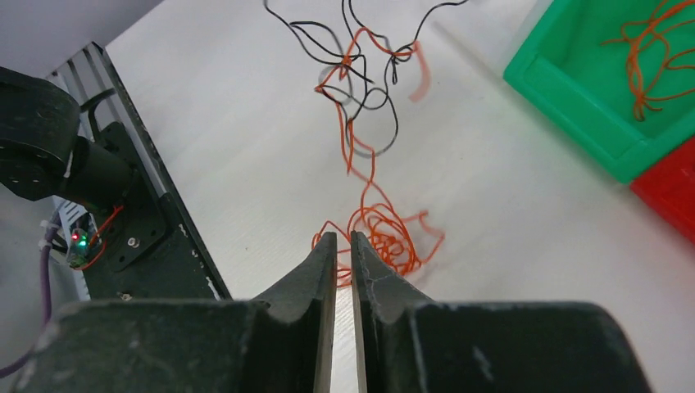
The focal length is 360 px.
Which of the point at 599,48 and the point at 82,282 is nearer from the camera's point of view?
the point at 599,48

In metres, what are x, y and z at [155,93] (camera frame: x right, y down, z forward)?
(-0.244, -0.133, 0.451)

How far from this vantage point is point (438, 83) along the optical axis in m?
0.330

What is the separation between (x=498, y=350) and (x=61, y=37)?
0.710 metres

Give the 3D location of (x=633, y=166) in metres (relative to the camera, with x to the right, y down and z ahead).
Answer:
(0.180, -0.019, 0.219)

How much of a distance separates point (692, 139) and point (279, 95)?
13.20 inches

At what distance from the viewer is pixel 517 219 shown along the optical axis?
0.263m

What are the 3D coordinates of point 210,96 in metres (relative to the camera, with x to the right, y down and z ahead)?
(-0.161, -0.121, 0.418)

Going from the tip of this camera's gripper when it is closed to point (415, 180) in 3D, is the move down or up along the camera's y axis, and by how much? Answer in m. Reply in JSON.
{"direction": "up", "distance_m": 0.031}

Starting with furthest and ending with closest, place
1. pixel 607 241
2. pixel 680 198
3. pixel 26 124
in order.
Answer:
pixel 26 124
pixel 607 241
pixel 680 198

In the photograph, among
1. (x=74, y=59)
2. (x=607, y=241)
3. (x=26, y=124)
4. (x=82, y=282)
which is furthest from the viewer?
(x=74, y=59)

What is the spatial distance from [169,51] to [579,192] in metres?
0.505

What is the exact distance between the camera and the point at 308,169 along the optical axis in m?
0.336

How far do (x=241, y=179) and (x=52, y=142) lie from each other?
0.153 meters

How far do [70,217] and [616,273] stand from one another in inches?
20.73

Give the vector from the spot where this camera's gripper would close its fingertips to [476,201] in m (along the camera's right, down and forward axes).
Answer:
(0.104, -0.014, 0.127)

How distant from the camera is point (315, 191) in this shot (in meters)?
0.324

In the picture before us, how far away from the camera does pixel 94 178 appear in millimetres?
340

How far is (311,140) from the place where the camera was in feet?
1.142

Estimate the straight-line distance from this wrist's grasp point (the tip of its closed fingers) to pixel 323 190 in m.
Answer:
0.175

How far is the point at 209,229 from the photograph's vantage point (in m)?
0.343

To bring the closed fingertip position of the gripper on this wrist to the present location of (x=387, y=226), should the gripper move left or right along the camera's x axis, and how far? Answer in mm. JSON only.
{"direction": "right", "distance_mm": 35}

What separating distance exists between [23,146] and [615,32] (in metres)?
0.479

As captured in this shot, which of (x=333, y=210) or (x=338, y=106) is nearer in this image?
(x=333, y=210)

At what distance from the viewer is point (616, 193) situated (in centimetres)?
25.0

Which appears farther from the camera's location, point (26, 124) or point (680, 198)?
point (26, 124)

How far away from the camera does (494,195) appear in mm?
275
